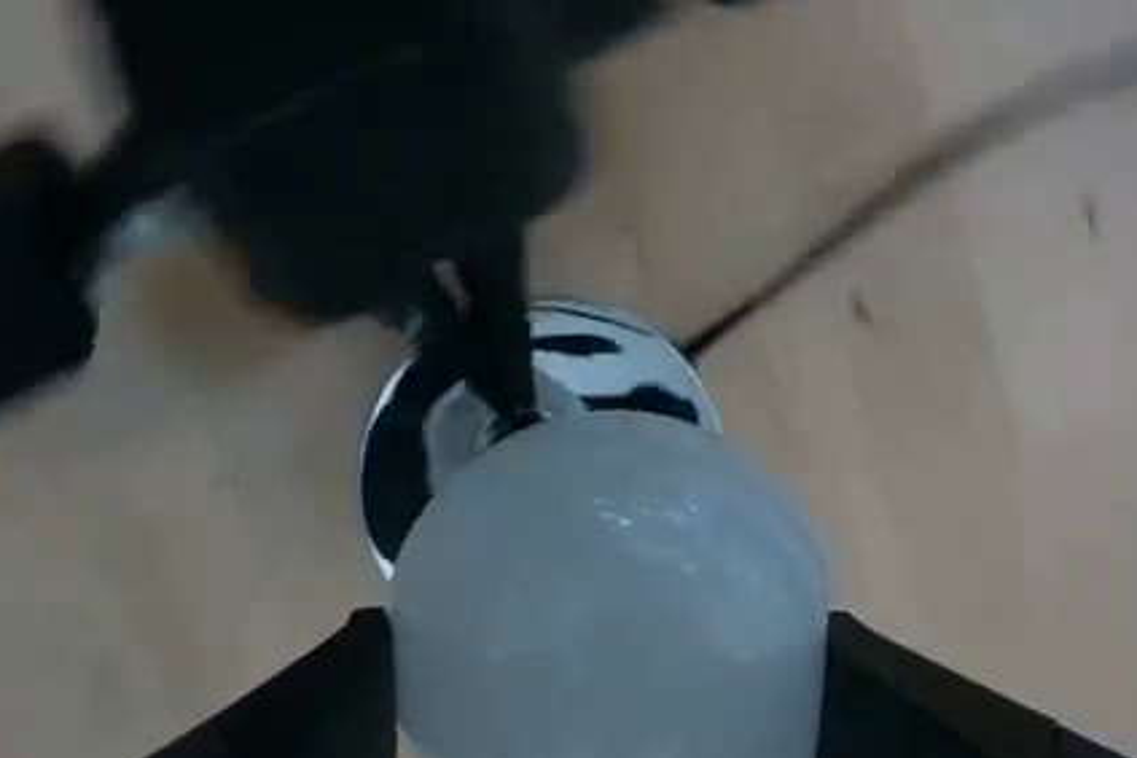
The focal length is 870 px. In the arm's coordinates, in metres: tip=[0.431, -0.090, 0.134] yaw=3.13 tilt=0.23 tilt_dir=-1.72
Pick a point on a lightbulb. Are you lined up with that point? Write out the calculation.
Lightbulb: at (608, 676)
Going straight down, the gripper lands at: (598, 636)
Gap right in the image ≈ 0.000 m
Gap up in the image ≈ -0.001 m
Image right, in the arm's axes = (cos(yaw), sin(yaw)) = (cos(3.13), sin(3.13)) = (-1.000, 0.012)
Image up, in the arm's axes = (-sin(yaw), cos(yaw)) = (-0.012, -1.000)
Move = gap right × image right + gap up × image up = 0.000 × (-1.000, 0.012) + (-0.001) × (-0.012, -1.000) = (0.000, 0.001) m
New position = tip + move = (0.431, -0.090) + (0.000, 0.001) = (0.431, -0.089) m
Distance to move = √(0.000² + 0.001²) = 0.001 m
Lined up (within 0.02 m)? 0.001 < 0.02, so yes
